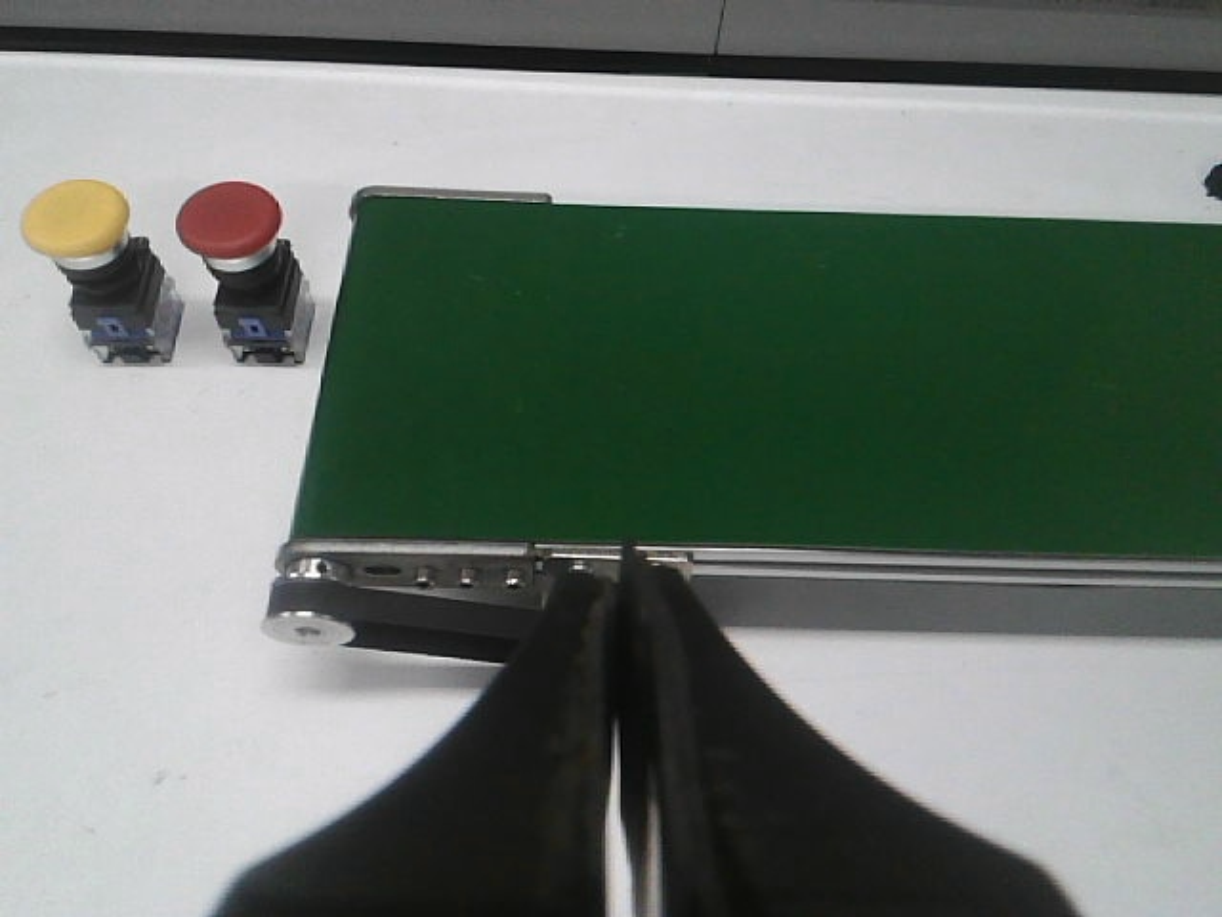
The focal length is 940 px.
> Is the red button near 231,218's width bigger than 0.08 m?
Nope
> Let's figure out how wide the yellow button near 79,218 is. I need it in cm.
4 cm
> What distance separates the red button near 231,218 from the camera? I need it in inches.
14 in
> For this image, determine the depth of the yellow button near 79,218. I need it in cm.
36 cm
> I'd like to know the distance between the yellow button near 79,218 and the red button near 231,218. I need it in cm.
6 cm
